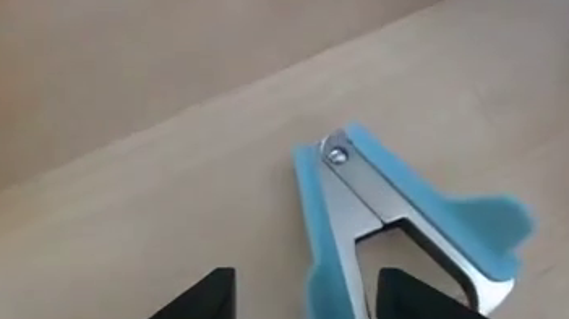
For the tool tip to get to the light-blue staple remover @ (404, 221), move it 1 inch to the right, 0 inches up and 1 inch forward.
